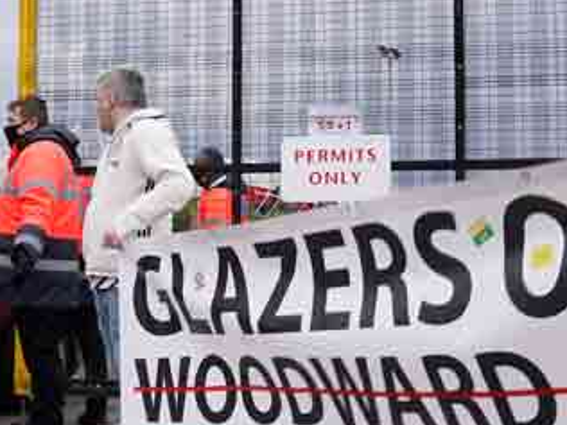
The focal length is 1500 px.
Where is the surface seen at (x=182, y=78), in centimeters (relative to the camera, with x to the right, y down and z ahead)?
(-64, -85, 941)

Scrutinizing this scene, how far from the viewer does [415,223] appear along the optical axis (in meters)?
4.46

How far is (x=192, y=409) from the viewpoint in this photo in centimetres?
500

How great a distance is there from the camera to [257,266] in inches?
194

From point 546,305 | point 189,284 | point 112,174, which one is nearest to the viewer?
point 546,305

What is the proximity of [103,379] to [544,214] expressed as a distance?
595 cm

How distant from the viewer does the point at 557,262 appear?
4081 millimetres

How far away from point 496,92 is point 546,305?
194 inches

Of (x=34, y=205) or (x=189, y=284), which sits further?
(x=34, y=205)

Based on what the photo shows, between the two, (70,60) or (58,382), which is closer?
(58,382)

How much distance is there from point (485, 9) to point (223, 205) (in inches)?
79.5

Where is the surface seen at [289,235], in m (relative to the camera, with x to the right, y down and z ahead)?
(0.02, 0.07, 4.84)

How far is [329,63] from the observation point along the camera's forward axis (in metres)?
9.20

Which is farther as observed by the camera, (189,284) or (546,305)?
(189,284)

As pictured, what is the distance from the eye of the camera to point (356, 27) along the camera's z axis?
30.1 feet

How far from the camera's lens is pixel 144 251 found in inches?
209

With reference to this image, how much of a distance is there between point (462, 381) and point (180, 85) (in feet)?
17.8

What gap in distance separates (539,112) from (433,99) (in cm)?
62

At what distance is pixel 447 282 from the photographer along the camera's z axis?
4.35m

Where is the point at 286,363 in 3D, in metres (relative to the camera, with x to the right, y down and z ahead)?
(0.01, 0.47, 4.75)

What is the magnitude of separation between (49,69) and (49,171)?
8.73 ft

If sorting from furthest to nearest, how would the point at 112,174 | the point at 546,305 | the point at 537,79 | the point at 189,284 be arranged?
the point at 537,79
the point at 112,174
the point at 189,284
the point at 546,305

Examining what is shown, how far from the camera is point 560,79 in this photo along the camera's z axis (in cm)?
877
